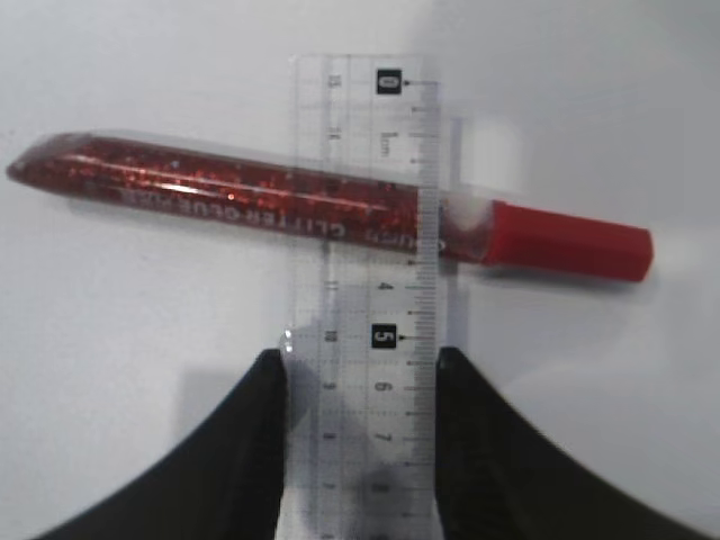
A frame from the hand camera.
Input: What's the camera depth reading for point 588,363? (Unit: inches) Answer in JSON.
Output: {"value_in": 4.8}
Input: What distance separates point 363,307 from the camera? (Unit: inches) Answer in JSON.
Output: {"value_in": 4.4}
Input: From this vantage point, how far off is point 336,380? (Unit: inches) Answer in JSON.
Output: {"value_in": 4.4}
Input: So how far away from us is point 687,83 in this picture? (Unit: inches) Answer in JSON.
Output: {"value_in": 4.8}
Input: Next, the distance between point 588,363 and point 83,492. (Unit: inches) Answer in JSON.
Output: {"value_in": 4.6}
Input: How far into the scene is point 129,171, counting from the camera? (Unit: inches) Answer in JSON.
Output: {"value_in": 4.4}
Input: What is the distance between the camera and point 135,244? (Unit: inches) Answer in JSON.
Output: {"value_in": 4.9}
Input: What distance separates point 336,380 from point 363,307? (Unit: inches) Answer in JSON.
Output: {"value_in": 0.6}
